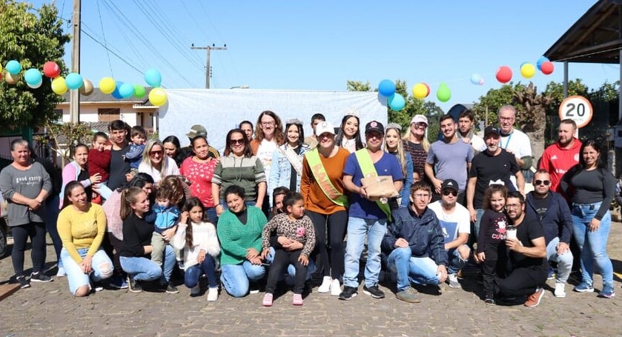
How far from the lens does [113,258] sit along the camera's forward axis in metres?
6.82

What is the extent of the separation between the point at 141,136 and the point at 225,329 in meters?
3.44

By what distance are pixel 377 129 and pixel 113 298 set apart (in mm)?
3423

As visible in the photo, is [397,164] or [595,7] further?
[595,7]

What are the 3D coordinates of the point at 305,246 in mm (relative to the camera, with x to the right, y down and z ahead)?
(-63, 839, 6152)

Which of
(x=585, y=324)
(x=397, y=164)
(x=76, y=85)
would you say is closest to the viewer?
(x=585, y=324)

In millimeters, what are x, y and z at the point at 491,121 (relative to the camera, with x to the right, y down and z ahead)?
(10545, -2777, 33197)

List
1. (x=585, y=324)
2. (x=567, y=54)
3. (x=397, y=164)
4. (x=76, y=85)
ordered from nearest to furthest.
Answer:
(x=585, y=324)
(x=397, y=164)
(x=76, y=85)
(x=567, y=54)

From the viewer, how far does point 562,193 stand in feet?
21.6

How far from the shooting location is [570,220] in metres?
6.12

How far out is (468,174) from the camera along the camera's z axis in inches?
273

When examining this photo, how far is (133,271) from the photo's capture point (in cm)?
643

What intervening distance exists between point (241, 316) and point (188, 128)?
656 centimetres

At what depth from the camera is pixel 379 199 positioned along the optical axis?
5824 millimetres

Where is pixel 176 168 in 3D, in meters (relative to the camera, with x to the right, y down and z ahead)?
(-1.68, 0.00, 7.21)

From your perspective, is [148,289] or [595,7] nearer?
[148,289]

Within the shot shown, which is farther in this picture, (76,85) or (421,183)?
(76,85)

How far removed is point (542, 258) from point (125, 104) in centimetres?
4475

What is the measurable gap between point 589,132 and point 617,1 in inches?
146

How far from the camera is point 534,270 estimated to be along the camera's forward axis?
19.0 feet

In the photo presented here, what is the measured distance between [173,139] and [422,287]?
3810mm

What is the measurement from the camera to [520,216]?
5.87 m

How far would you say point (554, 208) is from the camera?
615 centimetres
